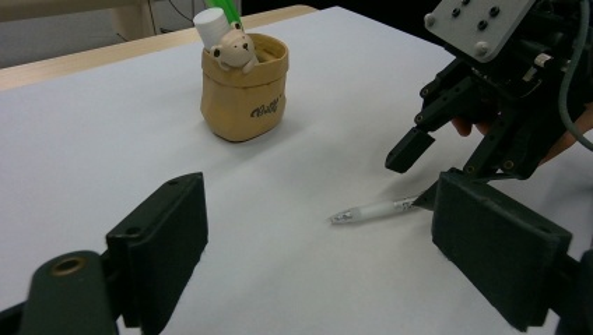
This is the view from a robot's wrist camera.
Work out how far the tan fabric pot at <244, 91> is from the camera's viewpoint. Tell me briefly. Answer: Roughly 258 mm.
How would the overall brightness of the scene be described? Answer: Moderately lit, with dark areas
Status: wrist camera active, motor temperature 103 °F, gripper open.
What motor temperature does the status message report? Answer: 103 °F
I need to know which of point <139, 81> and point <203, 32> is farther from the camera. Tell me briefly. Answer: Point <139, 81>, I'd say.
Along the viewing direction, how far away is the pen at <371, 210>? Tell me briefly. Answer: Somewhere near 241 mm.
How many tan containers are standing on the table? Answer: There is one tan container on the table.
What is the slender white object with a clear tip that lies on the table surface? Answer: It is a pen.
